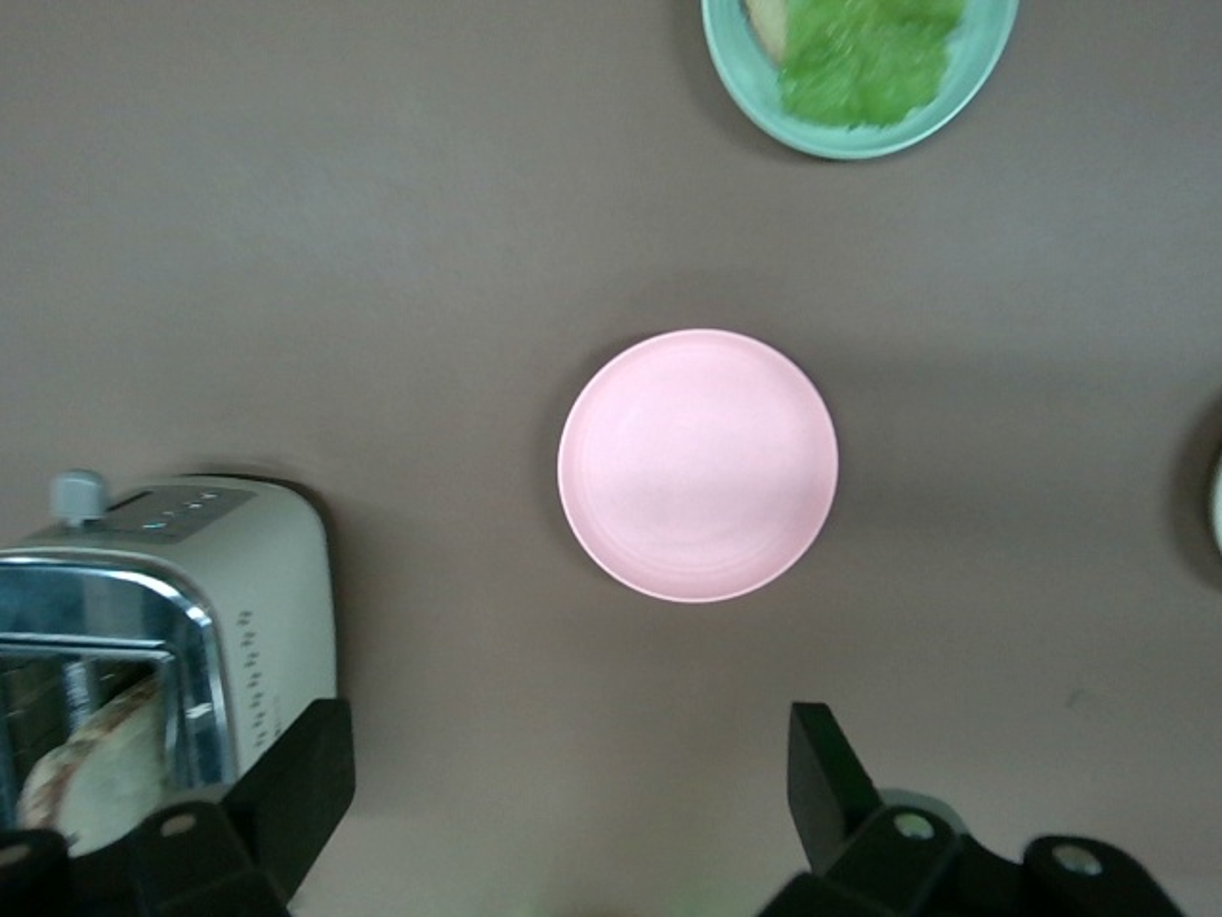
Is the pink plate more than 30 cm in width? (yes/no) No
